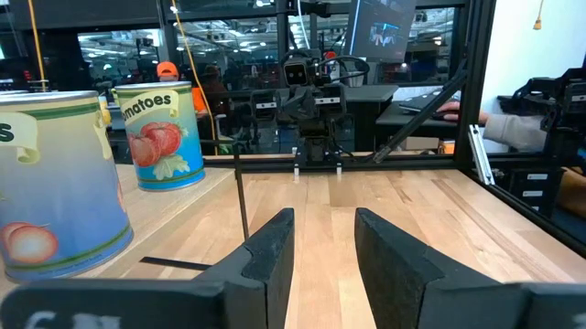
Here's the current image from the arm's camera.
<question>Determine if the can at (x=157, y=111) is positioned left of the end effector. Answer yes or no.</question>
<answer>Yes.</answer>
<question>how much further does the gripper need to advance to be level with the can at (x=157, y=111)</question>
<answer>Close to 6.5 in.</answer>
